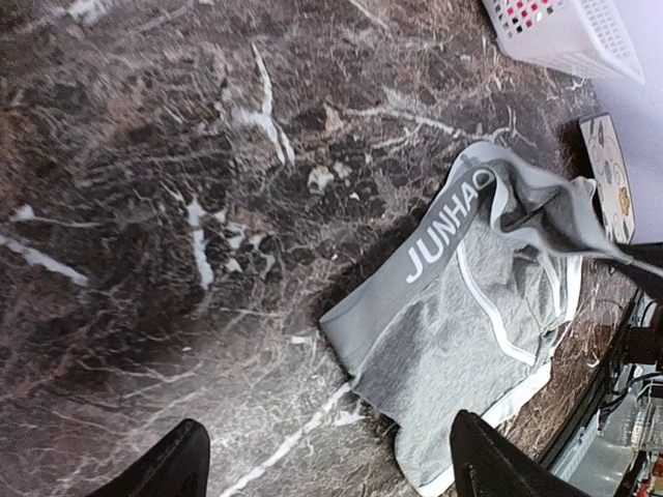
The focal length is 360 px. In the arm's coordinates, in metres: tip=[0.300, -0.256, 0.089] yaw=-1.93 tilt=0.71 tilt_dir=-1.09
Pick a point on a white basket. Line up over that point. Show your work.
White basket: at (574, 36)
Going straight down, the gripper lands at: (250, 379)
Gap right in the picture ≈ 0.229 m
Gap up in the picture ≈ 0.235 m
Picture right, in the arm's axes = (cos(yaw), sin(yaw)) = (cos(-1.93), sin(-1.93)) = (-0.352, -0.936)
Picture up, in the arm's axes = (-sin(yaw), cos(yaw)) = (0.936, -0.352)
Move = gap right × picture right + gap up × picture up = 0.229 × (-0.352, -0.936) + 0.235 × (0.936, -0.352) = (0.139, -0.297) m
New position = tip + move = (0.300, -0.256) + (0.139, -0.297) = (0.439, -0.553) m
Distance to move = √(0.139² + (-0.297)²) = 0.328 m
Lined up before the move (within 0.02 m)? 0.328 ≥ 0.02, so no
